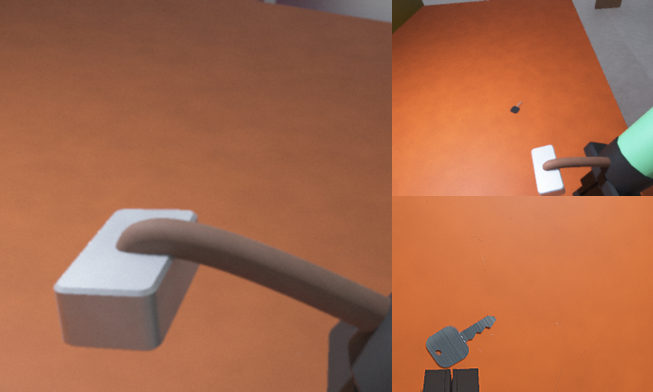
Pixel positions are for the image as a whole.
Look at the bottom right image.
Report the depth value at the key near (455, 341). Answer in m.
That's 0.158 m.
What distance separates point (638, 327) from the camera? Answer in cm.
The camera is 17.8 cm from point (638, 327).
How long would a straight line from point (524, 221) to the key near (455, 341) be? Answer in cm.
Around 8.6 cm.
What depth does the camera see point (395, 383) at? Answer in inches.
Roughly 6.3 in.
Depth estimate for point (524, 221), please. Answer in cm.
About 15.8 cm from the camera.
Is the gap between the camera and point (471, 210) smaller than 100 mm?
nope
